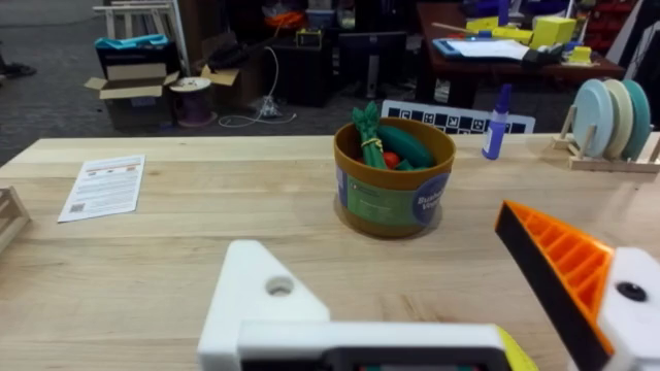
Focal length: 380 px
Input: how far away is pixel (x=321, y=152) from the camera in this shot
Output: 630 mm
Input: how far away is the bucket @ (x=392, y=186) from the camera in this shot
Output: 390 mm
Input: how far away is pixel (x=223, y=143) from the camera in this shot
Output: 660 mm
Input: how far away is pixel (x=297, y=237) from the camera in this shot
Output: 450 mm
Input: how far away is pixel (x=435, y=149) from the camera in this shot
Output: 466 mm
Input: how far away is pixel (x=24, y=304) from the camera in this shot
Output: 379 mm
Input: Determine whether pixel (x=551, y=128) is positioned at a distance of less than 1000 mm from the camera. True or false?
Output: False
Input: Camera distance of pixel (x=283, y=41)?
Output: 3267 mm
